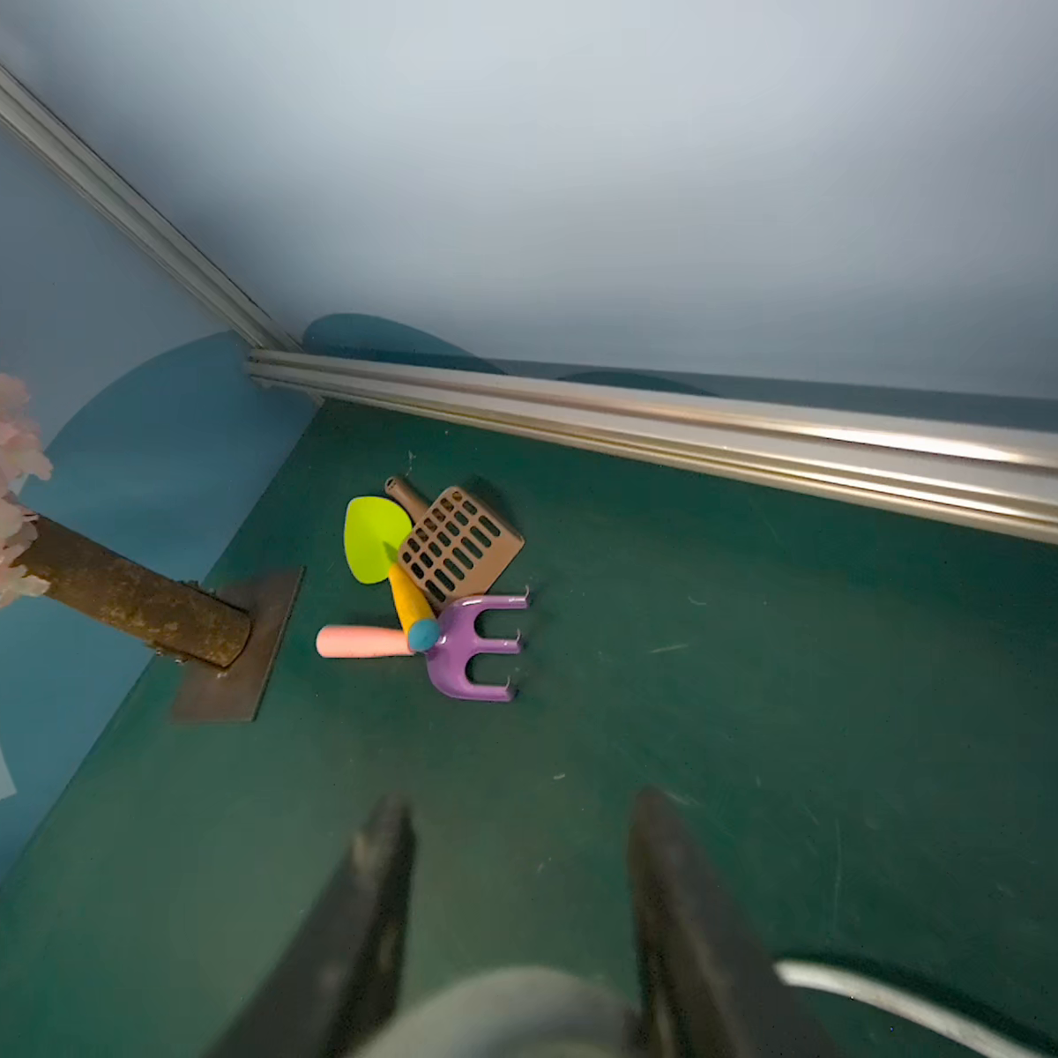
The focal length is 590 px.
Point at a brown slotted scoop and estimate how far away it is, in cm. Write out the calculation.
Position in the image: (458, 548)
Edges: (403, 569), (476, 497)
Span in pixels = √((476 − 403)² + (569 − 497)²) = 103 px
Real span ≈ 8.4 cm
Depth = focal length × real span / span in pixels = 590 × 8.4 / 103 = 48.1 cm
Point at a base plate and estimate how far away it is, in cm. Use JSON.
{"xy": [218, 696], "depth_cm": 60.0}
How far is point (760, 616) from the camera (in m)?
0.347
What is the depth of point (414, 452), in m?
0.630
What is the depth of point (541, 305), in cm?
41.6
